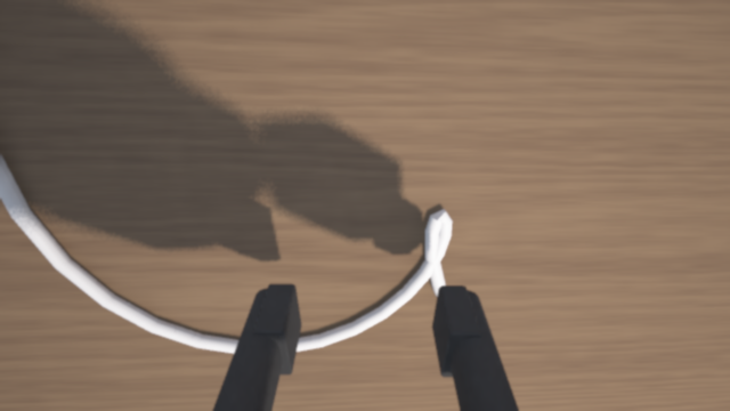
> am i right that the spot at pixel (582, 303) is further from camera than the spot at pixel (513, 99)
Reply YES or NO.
YES
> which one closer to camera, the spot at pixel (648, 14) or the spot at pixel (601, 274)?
The spot at pixel (648, 14)
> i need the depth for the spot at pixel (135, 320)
15.7 centimetres
